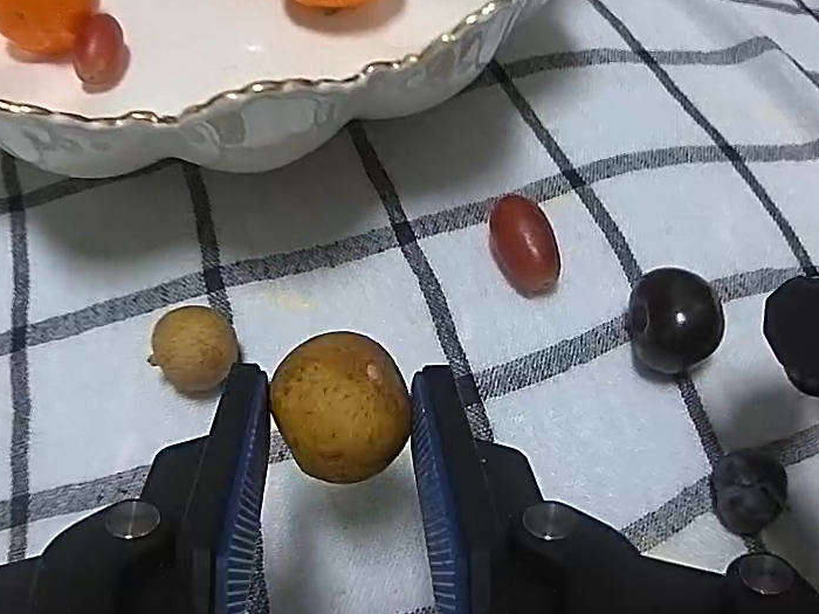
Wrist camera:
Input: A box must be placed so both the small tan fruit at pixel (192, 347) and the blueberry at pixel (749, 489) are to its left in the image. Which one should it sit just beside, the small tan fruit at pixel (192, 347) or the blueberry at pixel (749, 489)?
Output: the blueberry
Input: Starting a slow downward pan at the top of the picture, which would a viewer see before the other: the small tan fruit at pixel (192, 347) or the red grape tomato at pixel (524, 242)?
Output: the red grape tomato
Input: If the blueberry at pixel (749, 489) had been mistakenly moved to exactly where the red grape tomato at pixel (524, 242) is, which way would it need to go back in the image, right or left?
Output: right
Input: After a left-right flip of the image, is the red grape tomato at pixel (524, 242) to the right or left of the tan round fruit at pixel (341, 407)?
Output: left
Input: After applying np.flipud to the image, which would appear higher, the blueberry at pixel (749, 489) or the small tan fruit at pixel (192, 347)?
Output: the blueberry
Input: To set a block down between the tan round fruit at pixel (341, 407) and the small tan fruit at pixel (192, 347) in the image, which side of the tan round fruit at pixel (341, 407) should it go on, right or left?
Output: left
